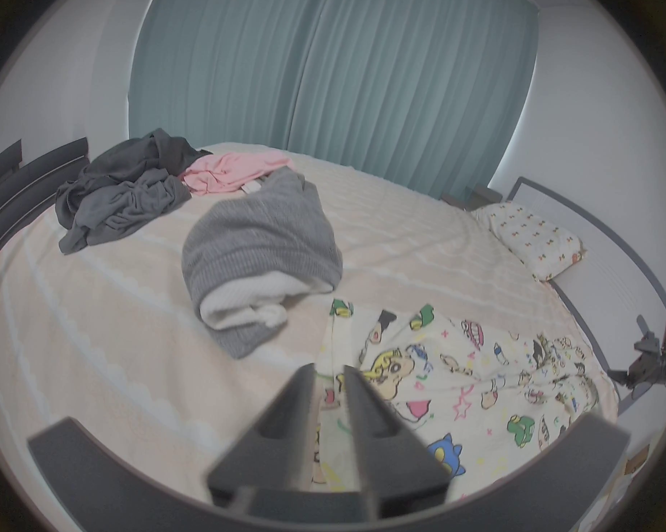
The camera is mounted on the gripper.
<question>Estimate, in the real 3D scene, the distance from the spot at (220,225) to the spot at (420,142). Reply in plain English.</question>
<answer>1541 mm</answer>
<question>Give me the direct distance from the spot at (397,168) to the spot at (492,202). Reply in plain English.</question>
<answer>It comes to 779 mm.</answer>
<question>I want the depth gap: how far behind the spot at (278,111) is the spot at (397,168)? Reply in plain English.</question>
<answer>The spot at (397,168) is 267 mm farther back.</answer>
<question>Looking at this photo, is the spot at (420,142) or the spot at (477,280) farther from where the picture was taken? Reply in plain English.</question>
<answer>My answer is the spot at (420,142).</answer>
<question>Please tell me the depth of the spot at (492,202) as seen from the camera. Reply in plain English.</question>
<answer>The spot at (492,202) sits about 1129 mm away.</answer>
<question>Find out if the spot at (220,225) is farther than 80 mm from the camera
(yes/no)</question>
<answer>Yes</answer>
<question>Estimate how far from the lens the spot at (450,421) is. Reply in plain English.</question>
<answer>I'd say 112 mm.</answer>
